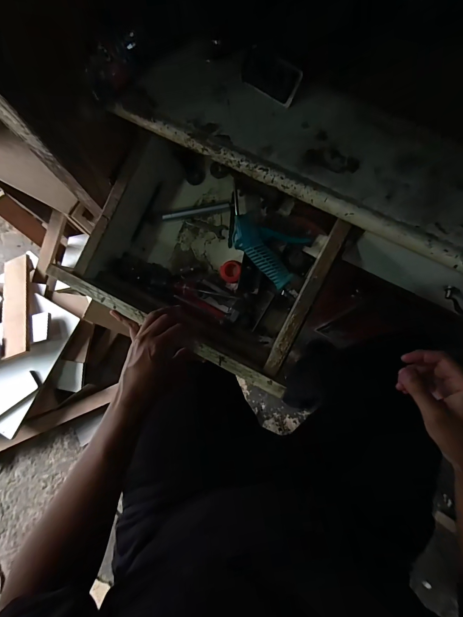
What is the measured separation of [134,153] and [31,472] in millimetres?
1248

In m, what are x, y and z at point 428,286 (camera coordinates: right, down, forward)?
(0.297, -0.033, 0.452)

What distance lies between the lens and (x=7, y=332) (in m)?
1.051

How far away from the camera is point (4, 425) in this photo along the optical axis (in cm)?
107.4

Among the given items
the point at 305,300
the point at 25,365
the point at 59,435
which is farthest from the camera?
the point at 59,435

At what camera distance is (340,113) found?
37.9 cm

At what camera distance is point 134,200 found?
52.5 centimetres

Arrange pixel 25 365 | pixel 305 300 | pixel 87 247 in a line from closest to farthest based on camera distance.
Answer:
1. pixel 305 300
2. pixel 87 247
3. pixel 25 365

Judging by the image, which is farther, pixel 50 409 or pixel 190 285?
pixel 50 409

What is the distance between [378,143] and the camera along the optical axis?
1.216 ft

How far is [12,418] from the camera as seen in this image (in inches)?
42.00

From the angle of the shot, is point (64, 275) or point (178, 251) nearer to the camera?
point (64, 275)

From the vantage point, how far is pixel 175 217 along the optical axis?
20.81 inches

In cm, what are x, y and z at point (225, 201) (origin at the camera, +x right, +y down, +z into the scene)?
(-1.0, -18.5, 52.1)

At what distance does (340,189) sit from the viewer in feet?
1.208

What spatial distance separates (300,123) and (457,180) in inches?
8.00

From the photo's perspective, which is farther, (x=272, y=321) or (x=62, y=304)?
(x=62, y=304)

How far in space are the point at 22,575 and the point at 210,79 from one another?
62.3cm

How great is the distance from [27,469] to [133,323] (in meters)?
1.100

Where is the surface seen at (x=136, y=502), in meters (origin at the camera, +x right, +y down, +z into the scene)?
(-0.149, 0.305, 0.470)

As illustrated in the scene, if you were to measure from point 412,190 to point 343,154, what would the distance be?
0.094 meters

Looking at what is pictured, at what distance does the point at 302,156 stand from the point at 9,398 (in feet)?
4.042

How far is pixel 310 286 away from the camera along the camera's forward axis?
1.380 feet
